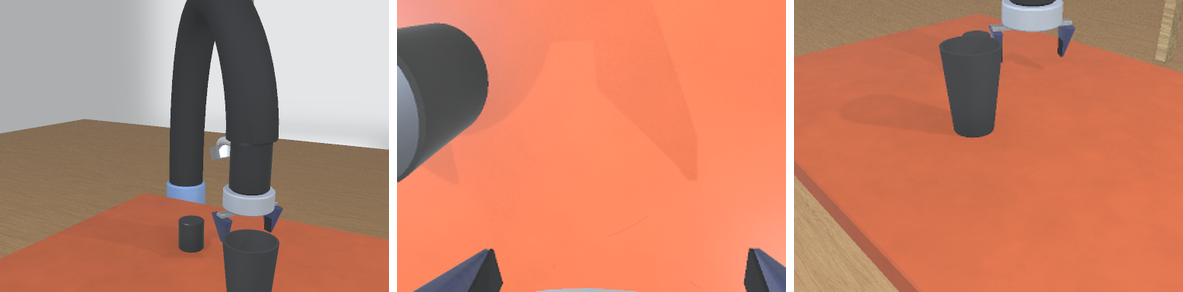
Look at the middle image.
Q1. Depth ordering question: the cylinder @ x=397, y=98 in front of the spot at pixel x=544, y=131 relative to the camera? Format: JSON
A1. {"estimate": true}

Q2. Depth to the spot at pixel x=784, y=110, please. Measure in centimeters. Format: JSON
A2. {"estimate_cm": 12.9}

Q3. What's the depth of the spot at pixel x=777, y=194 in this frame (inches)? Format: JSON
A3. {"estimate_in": 5.5}

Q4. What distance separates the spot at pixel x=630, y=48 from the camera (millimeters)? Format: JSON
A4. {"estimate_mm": 128}

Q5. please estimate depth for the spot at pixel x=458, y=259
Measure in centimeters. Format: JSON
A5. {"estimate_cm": 16.7}

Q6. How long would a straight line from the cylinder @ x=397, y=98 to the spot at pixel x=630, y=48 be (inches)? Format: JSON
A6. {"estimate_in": 2.9}

